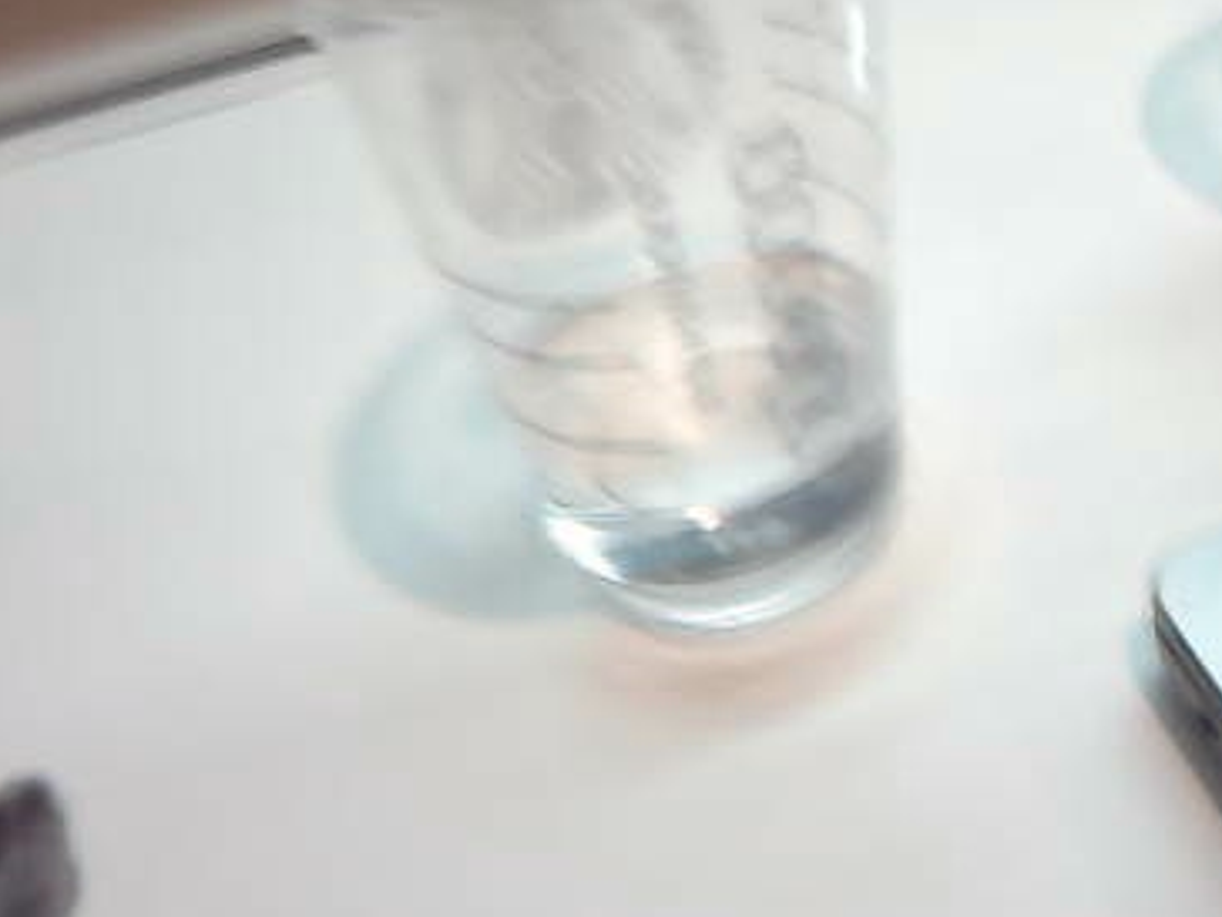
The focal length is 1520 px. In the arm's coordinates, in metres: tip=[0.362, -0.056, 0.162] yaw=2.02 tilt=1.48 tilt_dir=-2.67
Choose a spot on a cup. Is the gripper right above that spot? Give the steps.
Cup: at (609, 132)
Going straight down, the gripper lands: below the image
Gap right in the image ≈ -0.021 m
Gap up in the image ≈ 0.111 m
Image right, in the arm's axes = (cos(yaw), sin(yaw)) = (cos(2.02), sin(2.02)) = (-0.434, 0.901)
Image up, in the arm's axes = (-sin(yaw), cos(yaw)) = (-0.901, -0.434)
Move = gap right × image right + gap up × image up = -0.021 × (-0.434, 0.901) + 0.111 × (-0.901, -0.434) = (-0.091, -0.067) m
Goal = tip + move = (0.362, -0.056) + (-0.091, -0.067) = (0.271, -0.123) m
Length of the move = √((-0.091)² + (-0.067)²) = 0.113 m
Lined up (within 0.02 m)? 0.113 ≥ 0.02, so no
